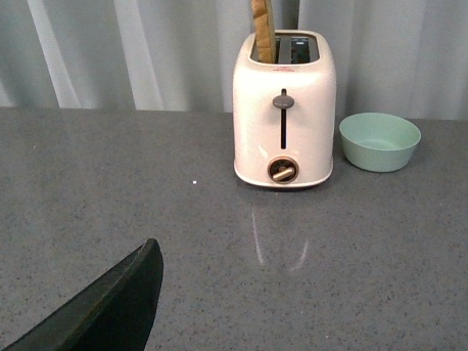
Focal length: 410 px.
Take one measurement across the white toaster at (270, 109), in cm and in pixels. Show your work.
Physical size ≈ 12.1 cm
Edges: (233, 109), (334, 109)
Size in pixels = 334 - 233 = 101 px
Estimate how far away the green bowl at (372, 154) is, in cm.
62.0
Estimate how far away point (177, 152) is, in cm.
63.7
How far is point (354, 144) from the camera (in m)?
0.575
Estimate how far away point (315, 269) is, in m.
0.426
